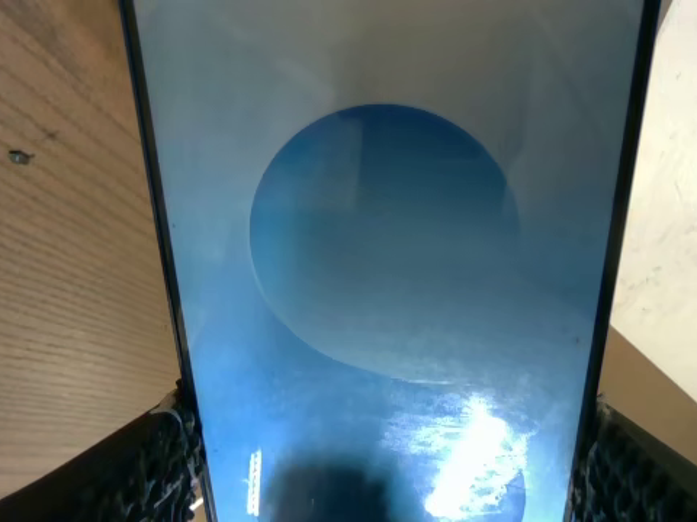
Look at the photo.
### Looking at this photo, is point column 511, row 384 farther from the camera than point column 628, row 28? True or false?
True

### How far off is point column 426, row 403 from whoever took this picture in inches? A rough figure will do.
Roughly 3 inches

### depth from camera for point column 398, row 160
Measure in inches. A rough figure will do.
Roughly 3 inches

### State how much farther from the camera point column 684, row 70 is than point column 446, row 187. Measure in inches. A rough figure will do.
Roughly 11 inches

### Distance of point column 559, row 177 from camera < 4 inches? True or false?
True

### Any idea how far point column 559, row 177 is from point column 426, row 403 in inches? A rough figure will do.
Roughly 2 inches

